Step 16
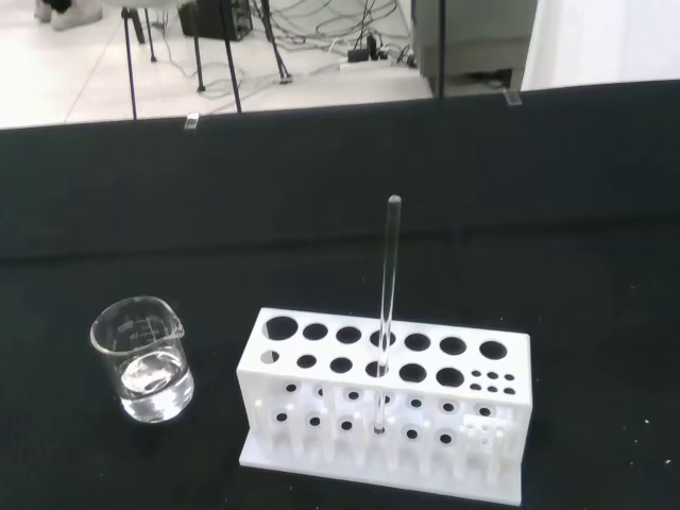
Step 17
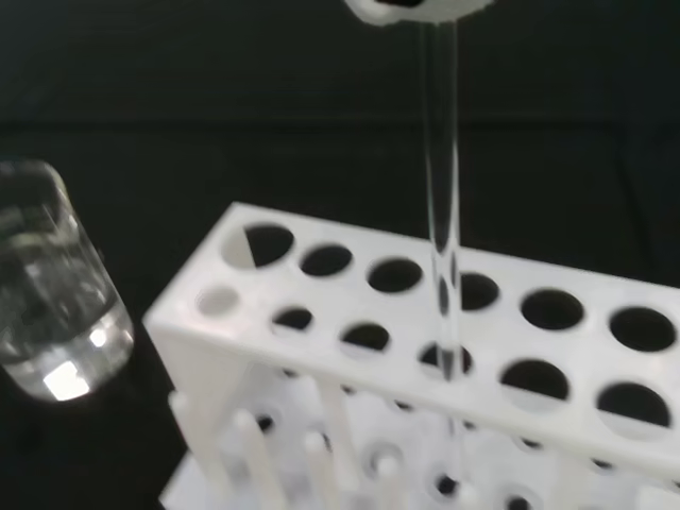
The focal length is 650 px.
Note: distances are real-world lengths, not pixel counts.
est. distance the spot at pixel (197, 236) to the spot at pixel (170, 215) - 1.2 inches
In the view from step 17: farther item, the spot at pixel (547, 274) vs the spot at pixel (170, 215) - the spot at pixel (170, 215)
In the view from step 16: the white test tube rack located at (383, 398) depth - 20.3 inches
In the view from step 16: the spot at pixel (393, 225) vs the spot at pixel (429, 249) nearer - the spot at pixel (393, 225)
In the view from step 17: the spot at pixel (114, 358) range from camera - 13.2 inches
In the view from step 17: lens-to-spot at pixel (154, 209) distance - 17.1 inches
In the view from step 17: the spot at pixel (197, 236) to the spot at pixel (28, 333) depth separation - 4.2 inches
